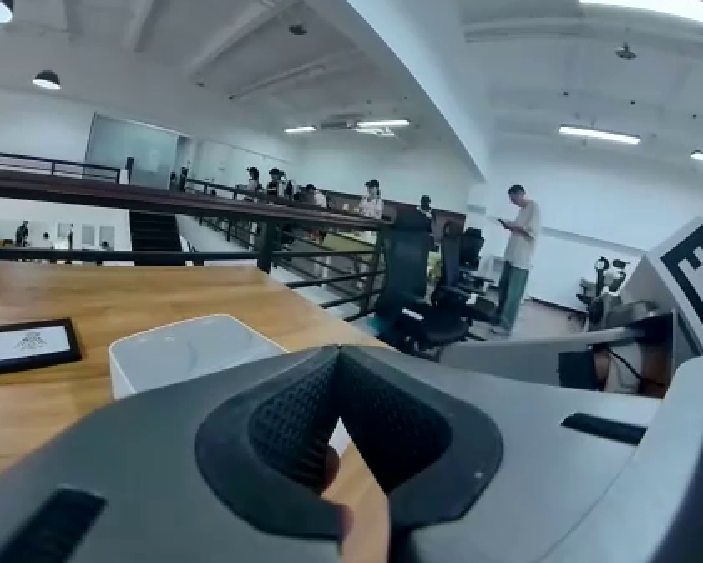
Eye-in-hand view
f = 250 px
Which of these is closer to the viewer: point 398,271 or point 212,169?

point 398,271

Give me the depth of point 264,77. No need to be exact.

4.3 meters

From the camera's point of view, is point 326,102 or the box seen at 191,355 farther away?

point 326,102

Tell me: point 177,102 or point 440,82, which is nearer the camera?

point 440,82

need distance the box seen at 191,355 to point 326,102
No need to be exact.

6.6 meters

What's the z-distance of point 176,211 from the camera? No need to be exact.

0.8 meters

